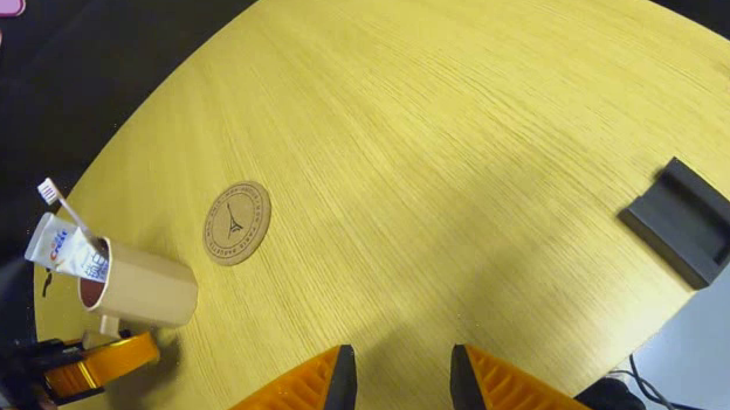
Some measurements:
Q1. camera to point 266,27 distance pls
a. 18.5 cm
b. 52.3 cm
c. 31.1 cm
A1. b

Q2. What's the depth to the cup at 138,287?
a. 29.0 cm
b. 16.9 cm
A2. a

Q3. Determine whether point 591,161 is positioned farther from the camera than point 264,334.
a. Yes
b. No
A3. b

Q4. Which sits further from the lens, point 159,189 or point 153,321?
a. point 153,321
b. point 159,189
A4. b

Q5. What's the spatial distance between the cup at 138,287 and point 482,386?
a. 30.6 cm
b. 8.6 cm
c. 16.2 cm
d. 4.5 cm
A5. a

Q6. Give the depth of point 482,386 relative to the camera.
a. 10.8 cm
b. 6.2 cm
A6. a

